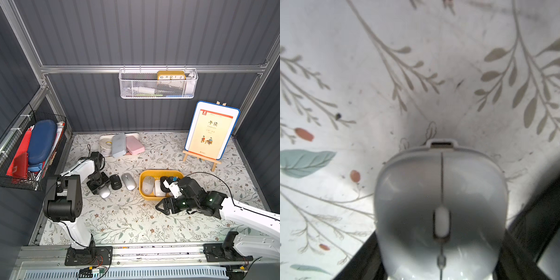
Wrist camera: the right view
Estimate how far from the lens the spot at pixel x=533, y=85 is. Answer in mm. ~63 mm.
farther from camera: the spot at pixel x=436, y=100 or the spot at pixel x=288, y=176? The spot at pixel x=288, y=176.
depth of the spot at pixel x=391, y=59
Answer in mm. ~64 mm.
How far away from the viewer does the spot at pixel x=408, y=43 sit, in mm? ~61 mm.
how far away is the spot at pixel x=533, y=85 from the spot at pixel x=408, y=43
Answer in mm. ~55 mm.
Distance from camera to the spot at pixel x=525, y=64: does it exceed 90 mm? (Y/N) N.
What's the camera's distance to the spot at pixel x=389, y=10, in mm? ~57 mm.
